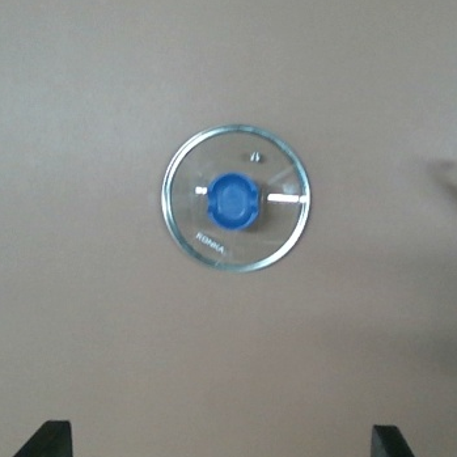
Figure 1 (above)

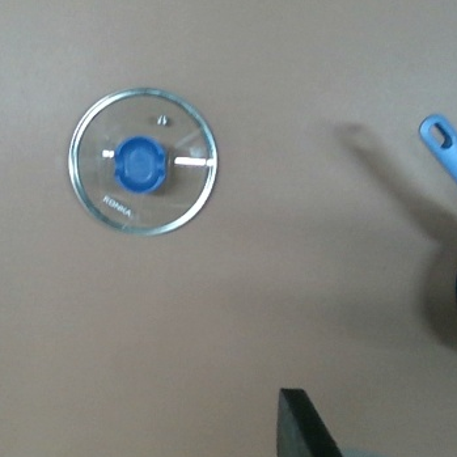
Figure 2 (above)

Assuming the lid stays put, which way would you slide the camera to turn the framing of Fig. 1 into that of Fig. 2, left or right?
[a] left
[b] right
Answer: [b]
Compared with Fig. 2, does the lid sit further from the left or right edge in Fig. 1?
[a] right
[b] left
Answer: [b]
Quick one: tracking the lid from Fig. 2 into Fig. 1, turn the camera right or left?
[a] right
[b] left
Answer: [a]
